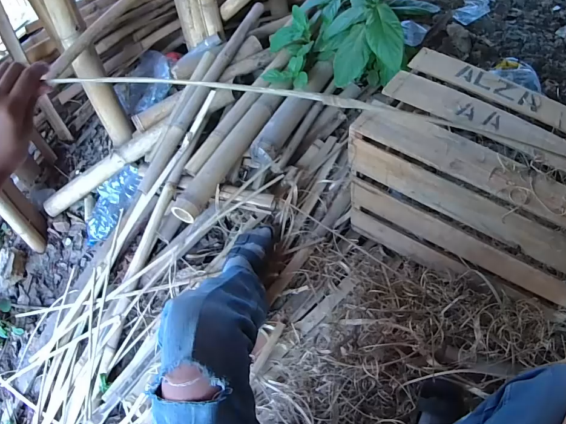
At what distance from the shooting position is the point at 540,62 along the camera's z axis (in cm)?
125.2

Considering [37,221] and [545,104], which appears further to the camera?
[37,221]

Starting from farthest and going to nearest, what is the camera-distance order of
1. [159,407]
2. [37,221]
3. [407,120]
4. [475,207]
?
[37,221], [407,120], [475,207], [159,407]

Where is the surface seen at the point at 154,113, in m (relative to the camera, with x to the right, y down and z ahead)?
(-0.454, -0.330, 1.208)

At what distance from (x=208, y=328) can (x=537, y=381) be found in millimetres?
420

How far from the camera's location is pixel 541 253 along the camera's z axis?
21.80 inches

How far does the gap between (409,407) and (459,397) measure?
116 mm

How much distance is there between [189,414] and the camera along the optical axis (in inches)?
15.14

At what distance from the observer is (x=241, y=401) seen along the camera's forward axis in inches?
16.59

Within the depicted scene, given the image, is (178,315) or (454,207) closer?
(178,315)

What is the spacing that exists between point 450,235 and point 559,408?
0.45 m

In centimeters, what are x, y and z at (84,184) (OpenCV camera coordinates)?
(-72.1, -7.6, 120.6)

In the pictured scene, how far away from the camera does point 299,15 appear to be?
1185 millimetres

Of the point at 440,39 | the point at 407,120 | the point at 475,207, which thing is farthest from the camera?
the point at 440,39

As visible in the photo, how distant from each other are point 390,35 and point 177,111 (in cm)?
71.7

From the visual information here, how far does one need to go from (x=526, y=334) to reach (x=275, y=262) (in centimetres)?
63.7

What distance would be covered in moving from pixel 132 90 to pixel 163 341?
1353 millimetres

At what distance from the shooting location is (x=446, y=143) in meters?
0.62

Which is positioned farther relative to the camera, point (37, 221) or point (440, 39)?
point (440, 39)

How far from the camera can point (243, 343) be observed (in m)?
0.46

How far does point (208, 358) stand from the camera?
0.40 m

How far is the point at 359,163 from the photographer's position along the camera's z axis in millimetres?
740

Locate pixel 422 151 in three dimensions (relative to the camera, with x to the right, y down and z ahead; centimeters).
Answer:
(24.9, -10.4, 62.5)
